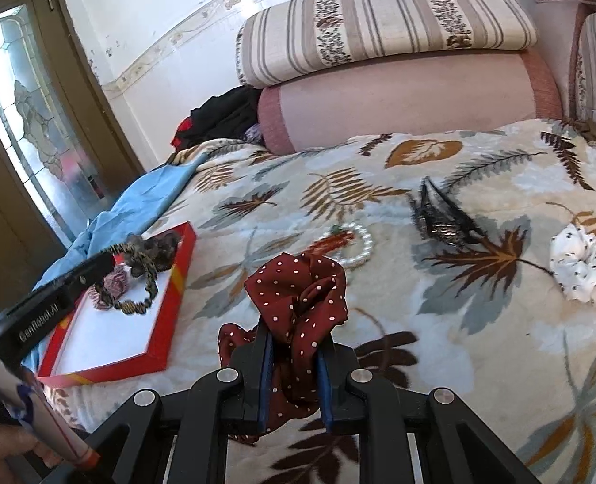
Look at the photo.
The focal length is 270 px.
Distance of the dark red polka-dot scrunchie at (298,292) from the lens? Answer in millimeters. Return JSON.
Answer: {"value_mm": 116}
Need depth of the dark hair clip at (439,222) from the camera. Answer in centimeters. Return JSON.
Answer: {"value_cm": 24.0}
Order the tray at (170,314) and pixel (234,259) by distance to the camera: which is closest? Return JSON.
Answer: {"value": "tray at (170,314)"}
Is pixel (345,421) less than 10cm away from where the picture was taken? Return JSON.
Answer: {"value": true}
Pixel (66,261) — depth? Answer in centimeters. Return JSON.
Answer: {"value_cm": 45.4}
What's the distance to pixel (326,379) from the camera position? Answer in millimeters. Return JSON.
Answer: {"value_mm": 73}
